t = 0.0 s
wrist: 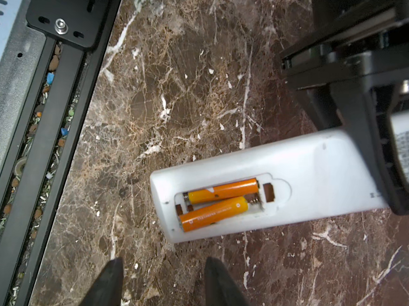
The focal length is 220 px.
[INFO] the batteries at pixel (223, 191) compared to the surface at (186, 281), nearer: The batteries at pixel (223, 191)
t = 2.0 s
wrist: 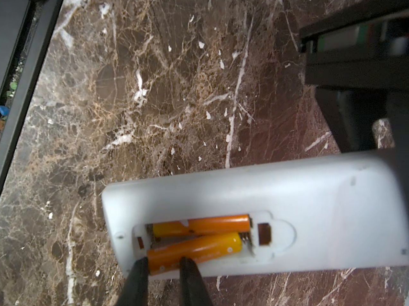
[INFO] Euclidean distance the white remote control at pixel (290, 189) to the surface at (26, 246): 21.0 centimeters
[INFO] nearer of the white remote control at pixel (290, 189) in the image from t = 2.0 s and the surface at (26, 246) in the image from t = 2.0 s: The white remote control at pixel (290, 189) in the image from t = 2.0 s
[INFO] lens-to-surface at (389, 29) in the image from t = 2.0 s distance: 8.0 centimeters
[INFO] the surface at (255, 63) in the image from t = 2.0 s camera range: 26.9 centimeters
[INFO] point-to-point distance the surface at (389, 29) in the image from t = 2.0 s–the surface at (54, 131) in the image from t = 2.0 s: 20.6 centimeters
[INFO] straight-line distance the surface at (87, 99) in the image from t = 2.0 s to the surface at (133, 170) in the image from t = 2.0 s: 7.7 centimeters
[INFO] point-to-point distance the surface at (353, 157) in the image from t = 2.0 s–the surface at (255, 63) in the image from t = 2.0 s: 19.6 centimeters
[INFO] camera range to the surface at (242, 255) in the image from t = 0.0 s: 30.0 centimeters
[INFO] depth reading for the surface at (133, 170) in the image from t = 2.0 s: 20.6 centimeters
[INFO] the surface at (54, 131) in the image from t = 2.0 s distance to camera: 16.5 centimeters
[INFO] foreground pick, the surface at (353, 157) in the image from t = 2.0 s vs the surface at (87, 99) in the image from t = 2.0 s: The surface at (353, 157) in the image from t = 2.0 s
